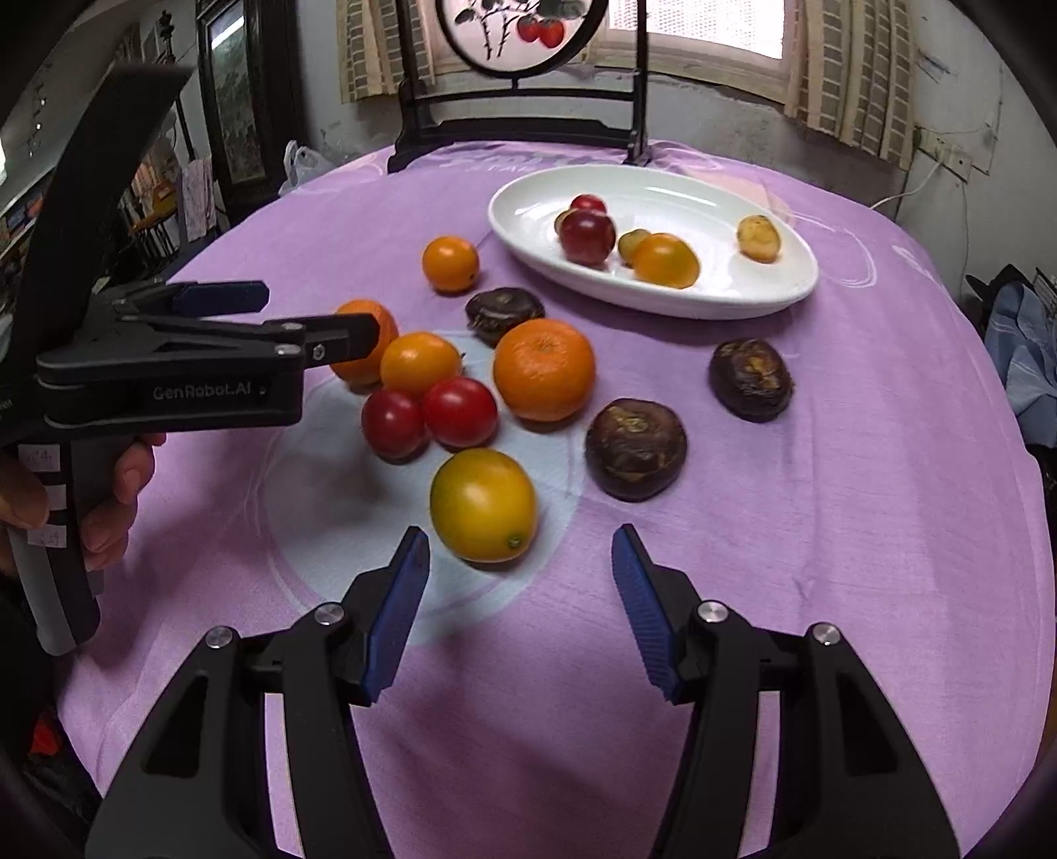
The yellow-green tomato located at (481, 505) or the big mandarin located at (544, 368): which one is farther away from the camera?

The big mandarin.

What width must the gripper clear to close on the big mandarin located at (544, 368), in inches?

1.7 inches.

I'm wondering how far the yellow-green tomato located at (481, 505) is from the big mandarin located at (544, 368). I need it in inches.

2.5 inches.

